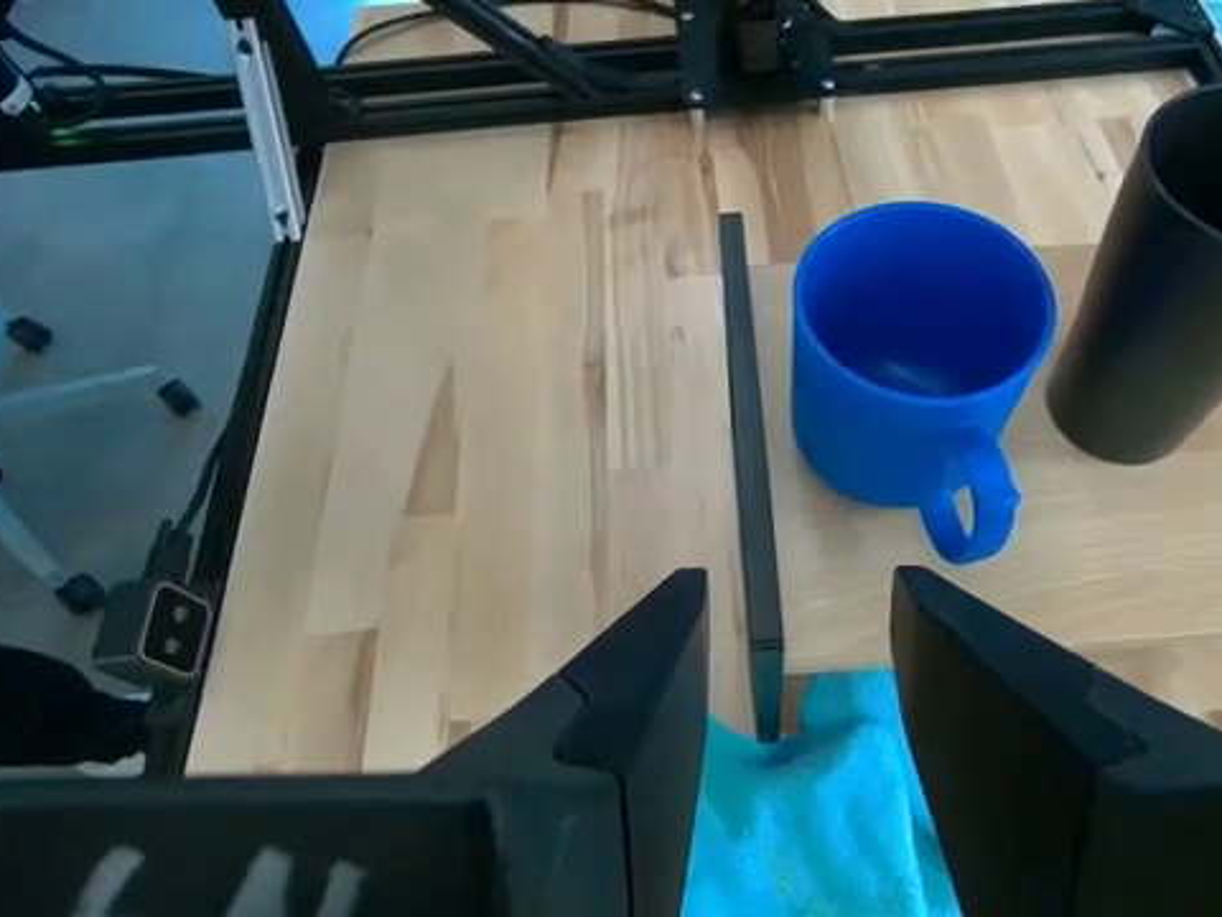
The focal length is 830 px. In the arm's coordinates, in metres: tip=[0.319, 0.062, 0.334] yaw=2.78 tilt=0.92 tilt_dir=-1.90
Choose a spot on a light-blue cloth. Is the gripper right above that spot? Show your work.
Light-blue cloth: at (813, 831)
Going straight down, the gripper lands at: (791, 869)
Gap right in the image ≈ 0.010 m
Gap up in the image ≈ 0.015 m
Image right, in the arm's axes = (cos(yaw), sin(yaw)) = (cos(2.78), sin(2.78)) = (-0.935, 0.354)
Image up, in the arm's axes = (-sin(yaw), cos(yaw)) = (-0.354, -0.935)
Move = gap right × image right + gap up × image up = 0.010 × (-0.935, 0.354) + 0.015 × (-0.354, -0.935) = (-0.015, -0.010) m
New position = tip + move = (0.319, 0.062) + (-0.015, -0.010) = (0.304, 0.052) m
Length of the move = √((-0.015)² + (-0.010)²) = 0.018 m
Lined up (within 0.02 m)? 0.018 < 0.02, so yes
